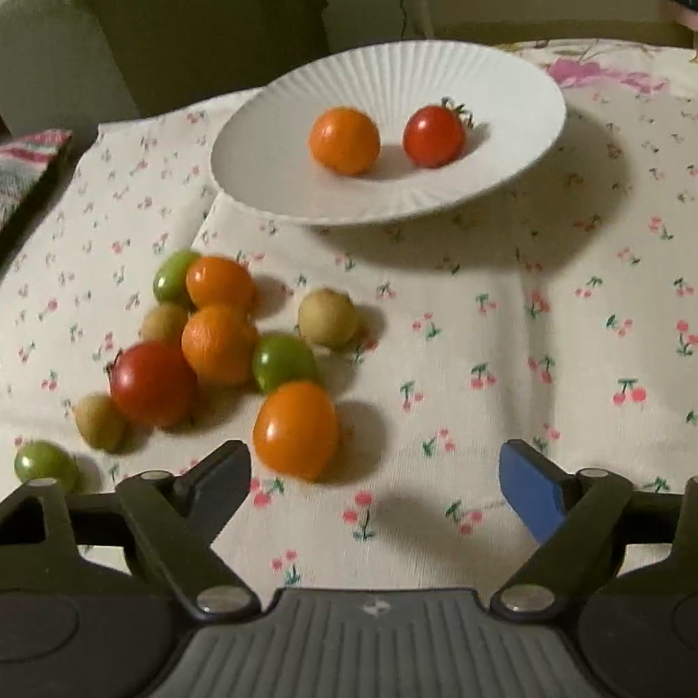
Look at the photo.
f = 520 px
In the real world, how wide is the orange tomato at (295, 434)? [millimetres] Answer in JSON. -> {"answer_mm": 31}
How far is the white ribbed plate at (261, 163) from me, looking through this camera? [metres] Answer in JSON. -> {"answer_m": 0.295}
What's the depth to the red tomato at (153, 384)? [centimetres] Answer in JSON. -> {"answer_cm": 20.4}
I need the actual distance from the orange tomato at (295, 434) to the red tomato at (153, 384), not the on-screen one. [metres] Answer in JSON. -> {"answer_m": 0.071}
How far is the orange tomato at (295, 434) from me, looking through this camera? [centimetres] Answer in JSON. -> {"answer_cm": 18.0}
